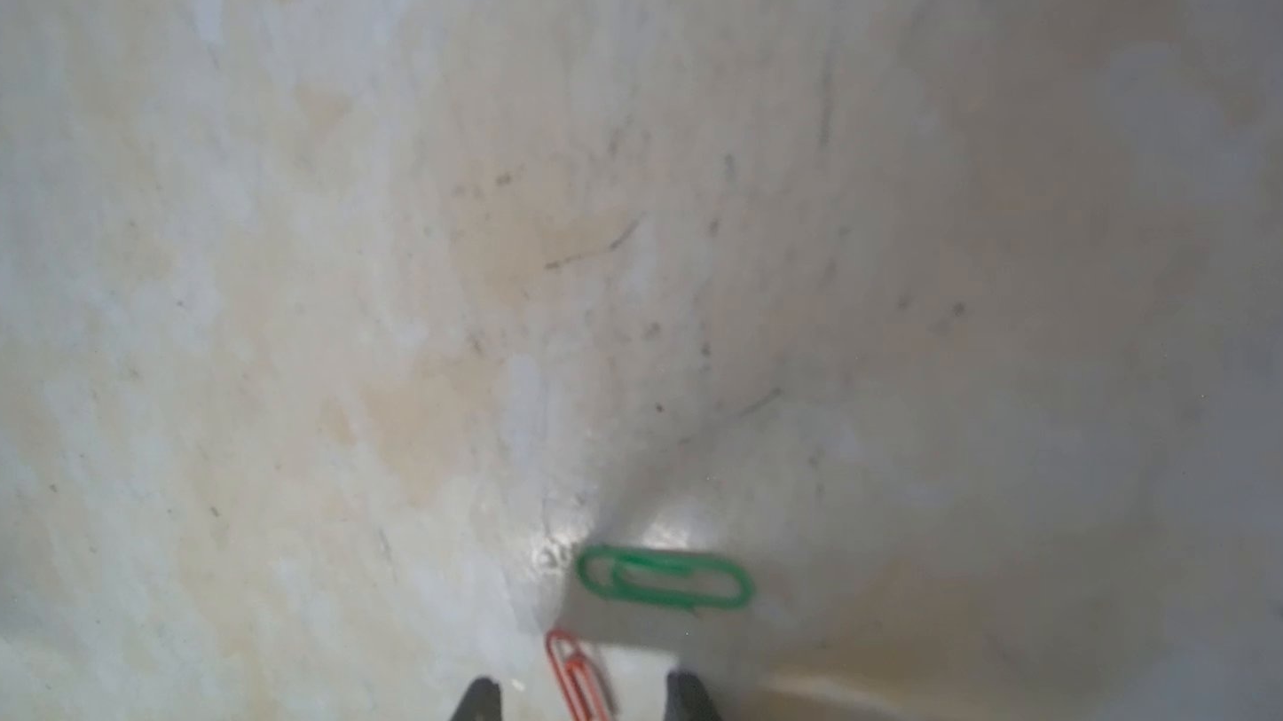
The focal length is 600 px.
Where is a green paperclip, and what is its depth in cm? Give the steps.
Position in the image: (665, 576)
Edge pixels: (574, 572), (754, 587)
Size in the image = sqrt((754 - 574)^2 + (587 - 572)^2) = 181 px
True size ≈ 2.8 cm
Distance from the camera = focal length * true size / size in the image = 600 * 2.8 / 181 = 9.3 cm
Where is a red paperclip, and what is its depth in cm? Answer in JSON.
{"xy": [586, 701], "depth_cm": 10.3}
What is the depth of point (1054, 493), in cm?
6.3
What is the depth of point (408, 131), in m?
0.086
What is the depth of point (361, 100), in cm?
8.8
